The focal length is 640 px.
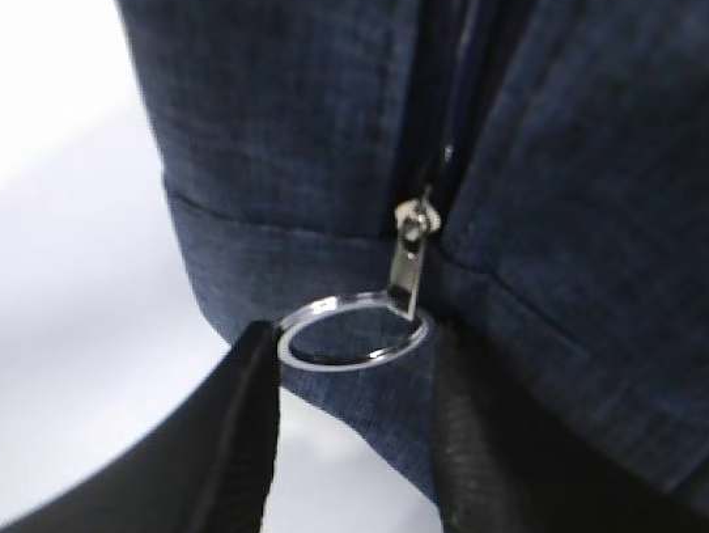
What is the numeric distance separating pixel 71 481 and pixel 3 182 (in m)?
0.12

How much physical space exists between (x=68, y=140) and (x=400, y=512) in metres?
0.18

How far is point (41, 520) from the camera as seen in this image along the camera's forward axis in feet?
0.21

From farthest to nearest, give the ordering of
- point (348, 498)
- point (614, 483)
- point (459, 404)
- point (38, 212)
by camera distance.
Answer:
point (38, 212) → point (348, 498) → point (459, 404) → point (614, 483)

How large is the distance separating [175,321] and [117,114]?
0.319 ft

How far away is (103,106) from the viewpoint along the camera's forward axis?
0.819ft

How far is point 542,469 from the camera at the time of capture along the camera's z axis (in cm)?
7.4

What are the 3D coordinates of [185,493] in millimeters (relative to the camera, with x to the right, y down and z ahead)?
(-18, 24, 69)

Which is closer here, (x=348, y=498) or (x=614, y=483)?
(x=614, y=483)

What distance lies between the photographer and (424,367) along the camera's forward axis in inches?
5.14

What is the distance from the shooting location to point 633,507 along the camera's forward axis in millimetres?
66

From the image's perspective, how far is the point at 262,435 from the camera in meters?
0.10

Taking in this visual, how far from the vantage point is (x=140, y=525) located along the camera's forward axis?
0.06 m

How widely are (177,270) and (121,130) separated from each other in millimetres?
70

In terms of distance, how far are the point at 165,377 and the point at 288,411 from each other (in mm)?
38

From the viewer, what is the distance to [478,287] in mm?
108

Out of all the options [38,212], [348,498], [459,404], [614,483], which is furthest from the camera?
[38,212]

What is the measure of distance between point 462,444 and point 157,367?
12.0 centimetres

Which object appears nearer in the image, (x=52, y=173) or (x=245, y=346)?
(x=245, y=346)

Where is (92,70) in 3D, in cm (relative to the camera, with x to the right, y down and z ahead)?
(-10.7, -8.0, 26.1)

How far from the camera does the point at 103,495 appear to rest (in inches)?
2.70

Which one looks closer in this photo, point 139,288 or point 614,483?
point 614,483

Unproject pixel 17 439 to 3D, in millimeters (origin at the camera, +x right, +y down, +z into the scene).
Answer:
(-93, 48, 183)
